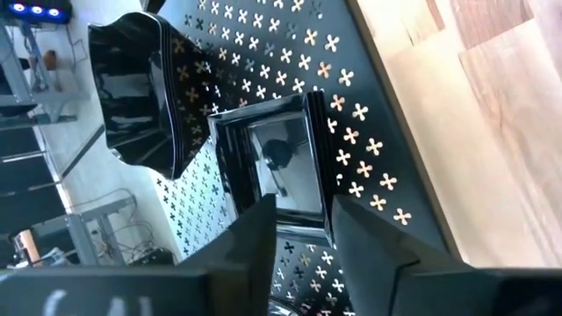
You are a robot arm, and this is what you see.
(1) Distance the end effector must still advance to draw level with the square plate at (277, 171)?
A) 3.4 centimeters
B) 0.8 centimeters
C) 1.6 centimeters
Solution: A) 3.4 centimeters
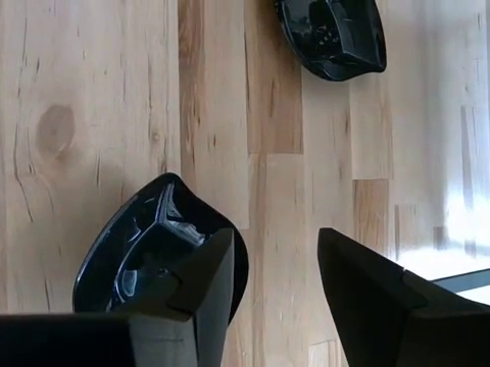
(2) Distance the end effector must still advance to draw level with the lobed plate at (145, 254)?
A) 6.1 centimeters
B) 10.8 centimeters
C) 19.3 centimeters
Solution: A) 6.1 centimeters
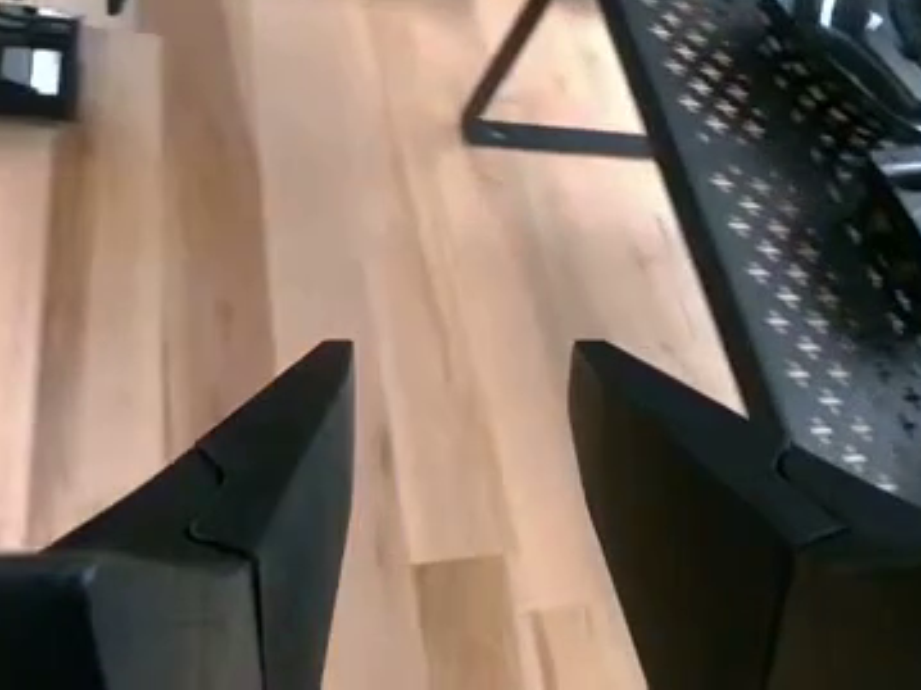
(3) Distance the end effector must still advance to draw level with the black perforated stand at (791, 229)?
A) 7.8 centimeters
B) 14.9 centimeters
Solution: B) 14.9 centimeters
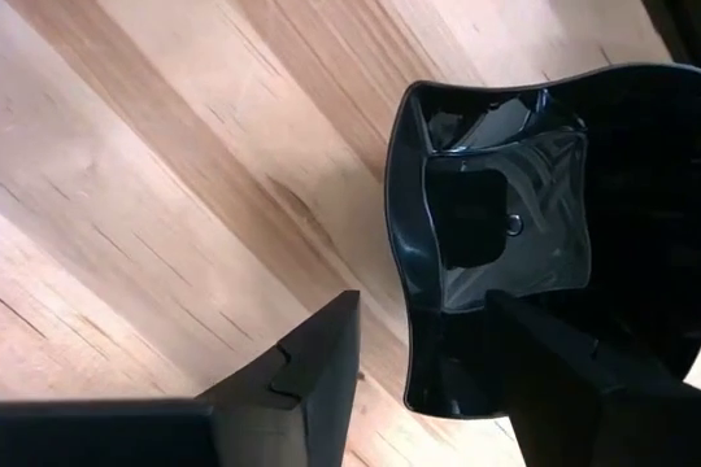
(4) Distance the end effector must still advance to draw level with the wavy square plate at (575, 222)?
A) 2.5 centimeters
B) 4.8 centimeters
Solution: A) 2.5 centimeters
